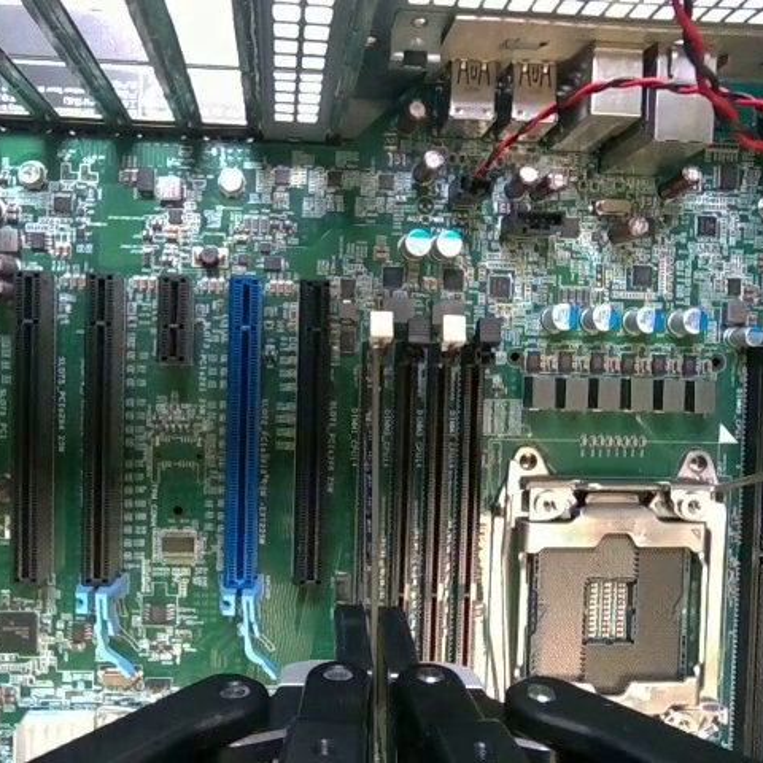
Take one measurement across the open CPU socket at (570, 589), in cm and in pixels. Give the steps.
Actual size ≈ 7.9 cm
Edges: (484, 588), (724, 593)
Size in pixels = sqrt((724 - 484)^2 + (593 - 588)^2) = 240 px
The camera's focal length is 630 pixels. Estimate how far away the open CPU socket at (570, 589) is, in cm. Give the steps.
Distance from the camera = focal length * actual size / size in pixels = 630 * 7.9 / 240 = 20.7 cm
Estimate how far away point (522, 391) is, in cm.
19.4
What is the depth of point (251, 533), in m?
0.183
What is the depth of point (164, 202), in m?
0.186
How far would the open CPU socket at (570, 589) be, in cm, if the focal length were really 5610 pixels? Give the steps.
Distance from the camera = focal length * actual size / size in pixels = 5610 * 7.9 / 240 = 184.7 cm
